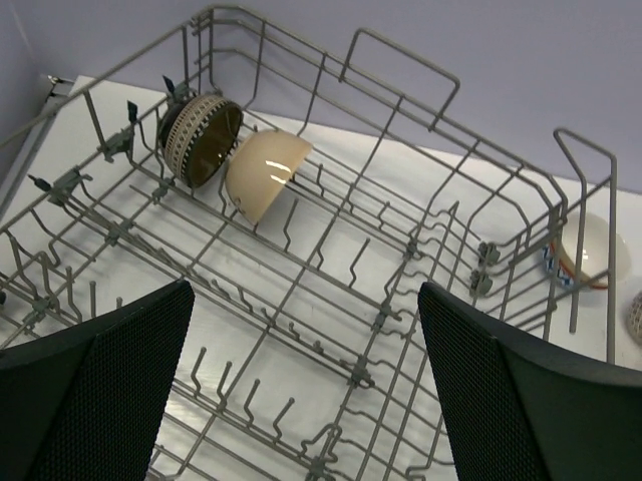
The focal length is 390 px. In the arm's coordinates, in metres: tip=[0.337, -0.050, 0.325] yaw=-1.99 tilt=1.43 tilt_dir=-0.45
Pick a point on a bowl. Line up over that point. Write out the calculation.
Bowl: pixel (268, 157)
Going straight down, the gripper lands at: (243, 403)
Offset right in the image ≈ -0.008 m (as if seen from straight overhead; perspective puts the point's pixel right of the landing spot)
Offset up in the image ≈ 0.223 m
Image right, in the arm's axes = (cos(yaw), sin(yaw)) = (cos(-1.99), sin(-1.99)) = (-0.407, -0.913)
Image up, in the arm's axes = (-sin(yaw), cos(yaw)) = (0.913, -0.407)
Move = offset right × image right + offset up × image up = -0.008 × (-0.407, -0.913) + 0.223 × (0.913, -0.407) = (0.207, -0.083) m
Target = tip + move = (0.337, -0.050) + (0.207, -0.083) = (0.544, -0.133) m
Length of the move = √(0.207² + (-0.083)²) = 0.223 m
Lined up to begin with (within 0.02 m)? 0.223 ≥ 0.02, so no
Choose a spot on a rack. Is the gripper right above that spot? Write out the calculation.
Rack: pixel (313, 288)
Going straight down, the gripper lands at: (243, 403)
Offset right in the image ≈ 0.068 m
Offset up in the image ≈ 0.134 m
Image right, in the arm's axes = (cos(yaw), sin(yaw)) = (cos(-1.99), sin(-1.99)) = (-0.407, -0.913)
Image up, in the arm's axes = (-sin(yaw), cos(yaw)) = (0.913, -0.407)
Move = offset right × image right + offset up × image up = 0.068 × (-0.407, -0.913) + 0.134 × (0.913, -0.407) = (0.095, -0.117) m
Target = tip + move = (0.337, -0.050) + (0.095, -0.117) = (0.432, -0.167) m
Length of the move = √(0.095² + (-0.117)²) = 0.151 m
Lined up (within 0.02 m)? 0.151 ≥ 0.02, so no
